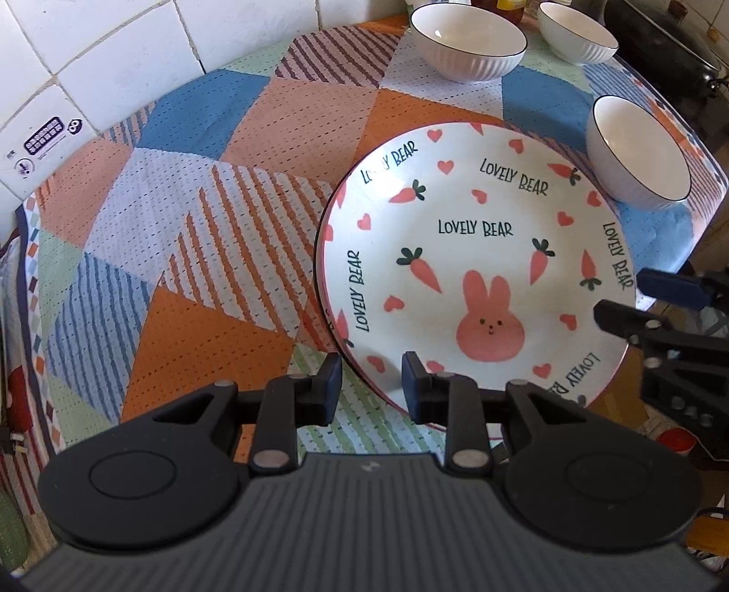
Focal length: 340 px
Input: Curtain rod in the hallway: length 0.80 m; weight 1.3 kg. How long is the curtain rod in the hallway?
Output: 0.80 m
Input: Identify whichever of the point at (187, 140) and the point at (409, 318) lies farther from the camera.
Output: point at (187, 140)
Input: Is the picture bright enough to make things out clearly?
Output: Yes, the scene is well lit and most things are easy to see.
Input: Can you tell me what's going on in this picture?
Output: A black gripper is positioned over a table with a colourful patchwork cloth, next to a round printed plate and some white bowls.
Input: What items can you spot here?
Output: A plate, white bowls, a patchwork cloth, wall tiles and a black gripper.
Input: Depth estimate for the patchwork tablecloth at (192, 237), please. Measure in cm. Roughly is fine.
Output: 25
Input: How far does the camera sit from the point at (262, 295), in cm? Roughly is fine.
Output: 23
